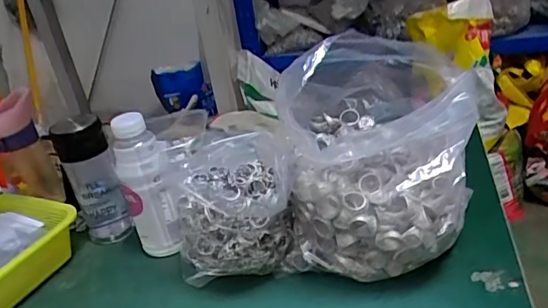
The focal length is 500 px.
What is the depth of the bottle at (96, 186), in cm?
71.3
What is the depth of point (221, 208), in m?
0.542
